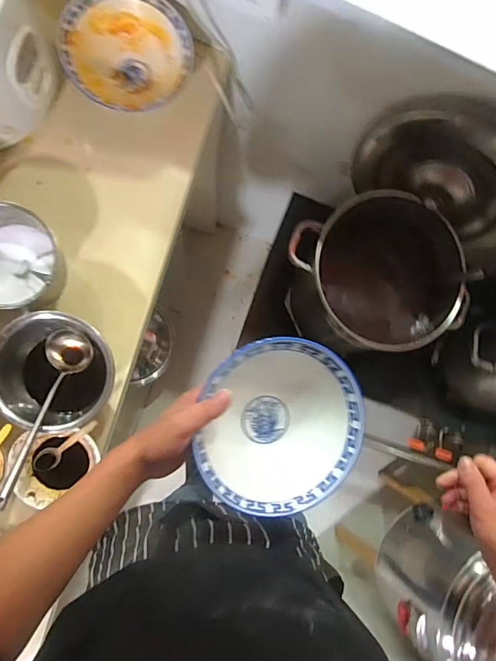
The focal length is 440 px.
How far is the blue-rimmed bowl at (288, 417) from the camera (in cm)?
49.7
